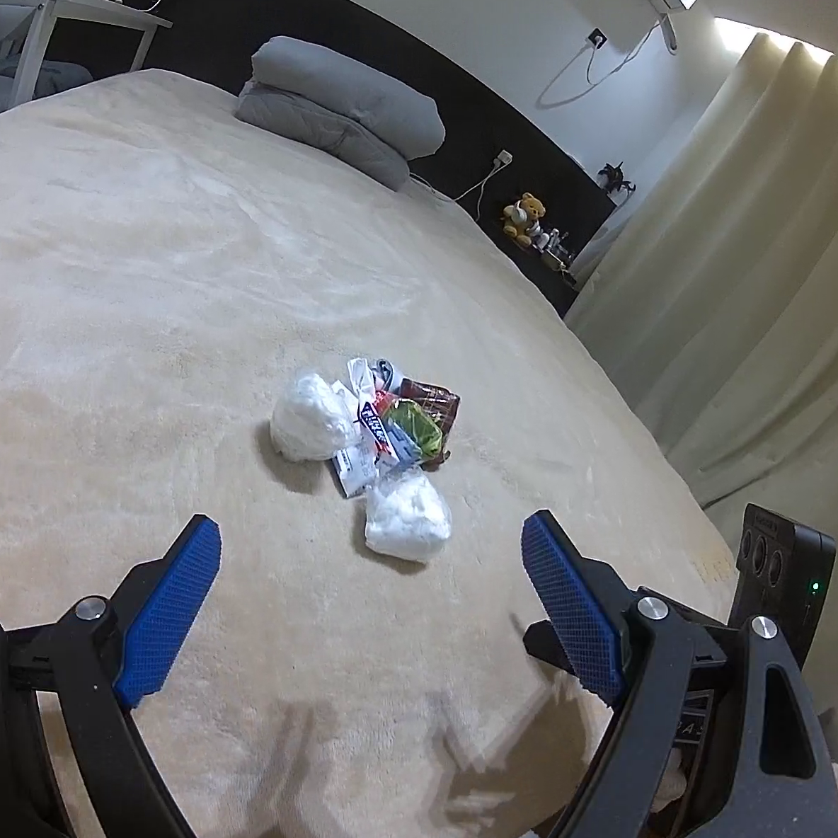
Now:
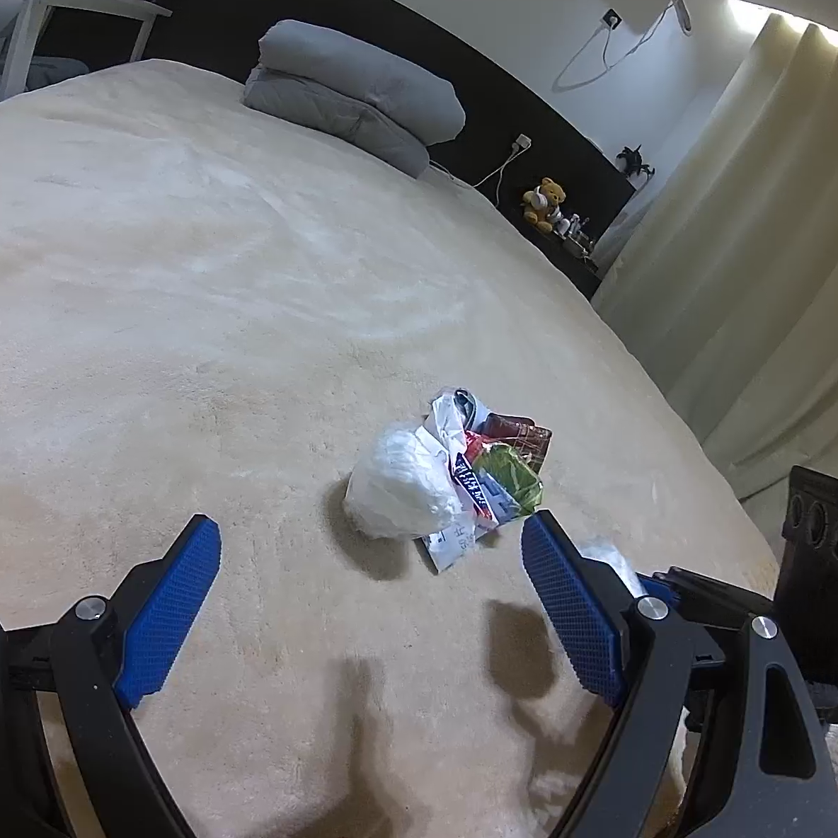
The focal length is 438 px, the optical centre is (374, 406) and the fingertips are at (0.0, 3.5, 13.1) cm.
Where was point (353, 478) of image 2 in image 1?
[275, 409]
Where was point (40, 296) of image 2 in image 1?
[53, 275]
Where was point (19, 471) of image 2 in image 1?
[37, 383]
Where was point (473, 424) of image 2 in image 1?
[389, 387]
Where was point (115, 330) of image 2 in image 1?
[110, 301]
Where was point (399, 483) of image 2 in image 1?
[304, 407]
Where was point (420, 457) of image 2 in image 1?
[320, 389]
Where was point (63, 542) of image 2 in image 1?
[64, 428]
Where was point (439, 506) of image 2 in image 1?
[332, 424]
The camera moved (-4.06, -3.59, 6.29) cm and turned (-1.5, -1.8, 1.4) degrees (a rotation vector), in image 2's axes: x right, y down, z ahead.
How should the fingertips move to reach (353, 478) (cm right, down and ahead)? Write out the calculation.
Match in image 1: (275, 409)
Lens distortion: small
Corrected for the turn = (275, 409) rotated by (1.5, 1.8, -1.4) degrees = (289, 400)
Shift in y = 400 - 478 = -78 px
Pixels from centre = 400 - 406 = -6 px
Depth = (focal length × move down - pixels from centre × move ahead) / shift = (438 × (-3.59) - (-6) × 6.29) / (-78) = (-1572.42 - (-37.74)) / (-78) = -1534.68 / (-78) = 19.7 cm
Right of the camera = (x - centre x) × depth / focal length = (353 - 374) × 19.7 / 438 = -0.9 cm
Down from the camera = (y - centre y) × depth / focal length = (478 - 406) × 19.7 / 438 = 3.2 cm
Offset = (right, down, depth) - fingertips = (-0.9, 3.2, 19.7) - (0.0, 3.5, 13.1) = (-0.9, -0.3, 6.6) cm
Between the fingers? no
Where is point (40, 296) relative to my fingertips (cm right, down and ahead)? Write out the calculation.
Match in image 1: (53, 275)
Lens distortion: too large to triangulate
Estimated depth ≈ 18.6 cm
Right of the camera ≈ -18.6 cm
Down from the camera ≈ -6.1 cm
Offset = (right, down, depth) - fingertips = (-18.6, -6.1, 18.6) - (0.0, 3.5, 13.1) = (-18.6, -9.6, 5.5) cm
Between the fingers? no
